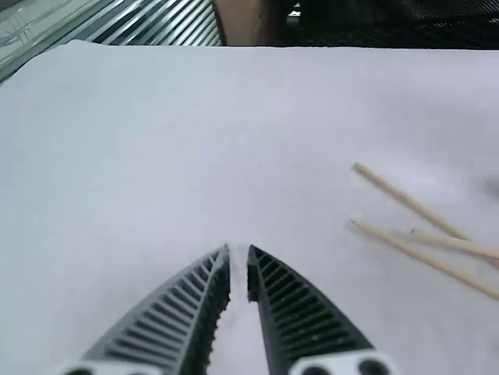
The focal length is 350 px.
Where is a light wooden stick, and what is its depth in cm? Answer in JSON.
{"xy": [362, 169], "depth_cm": 27.6}
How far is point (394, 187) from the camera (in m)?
0.26
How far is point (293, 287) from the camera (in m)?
0.11
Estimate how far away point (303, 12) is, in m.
0.74
